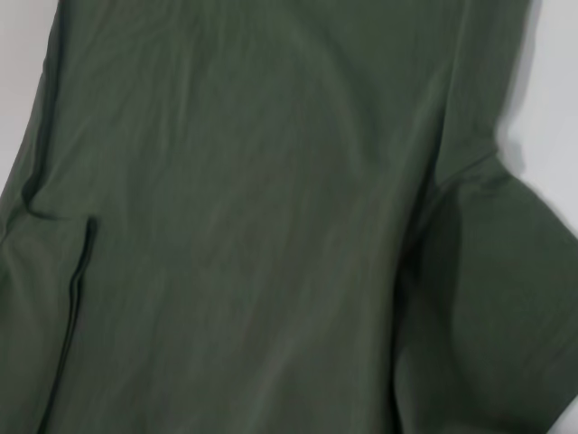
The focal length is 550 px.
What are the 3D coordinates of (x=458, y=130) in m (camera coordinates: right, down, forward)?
(0.080, -0.043, 0.267)

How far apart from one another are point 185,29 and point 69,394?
0.297 m

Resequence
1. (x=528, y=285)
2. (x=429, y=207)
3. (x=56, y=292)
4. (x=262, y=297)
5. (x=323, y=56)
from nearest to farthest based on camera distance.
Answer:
(x=528, y=285) → (x=429, y=207) → (x=262, y=297) → (x=323, y=56) → (x=56, y=292)

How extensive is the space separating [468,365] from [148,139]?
298mm

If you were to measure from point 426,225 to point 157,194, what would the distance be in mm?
208

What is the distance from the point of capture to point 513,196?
243mm

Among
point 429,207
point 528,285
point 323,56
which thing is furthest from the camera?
point 323,56

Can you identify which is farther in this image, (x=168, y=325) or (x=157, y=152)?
(x=157, y=152)

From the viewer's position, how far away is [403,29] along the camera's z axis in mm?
325

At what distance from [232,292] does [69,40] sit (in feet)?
1.350

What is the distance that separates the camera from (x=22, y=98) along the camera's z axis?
597mm

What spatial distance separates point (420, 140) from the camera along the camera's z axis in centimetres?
27.8

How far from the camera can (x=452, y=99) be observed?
276 mm

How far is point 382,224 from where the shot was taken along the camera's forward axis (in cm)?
27.0

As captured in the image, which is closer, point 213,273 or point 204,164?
point 213,273

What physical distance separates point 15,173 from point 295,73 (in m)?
0.296

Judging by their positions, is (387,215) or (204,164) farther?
(204,164)

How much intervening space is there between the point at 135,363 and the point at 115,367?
1.8cm

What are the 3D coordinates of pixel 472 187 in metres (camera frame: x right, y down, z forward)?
(0.082, -0.014, 0.253)

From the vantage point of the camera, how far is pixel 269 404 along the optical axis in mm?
266

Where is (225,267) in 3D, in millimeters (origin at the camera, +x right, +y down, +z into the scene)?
(-41, 29, 324)

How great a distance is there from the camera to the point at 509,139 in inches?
10.11

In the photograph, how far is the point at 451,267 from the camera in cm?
24.5
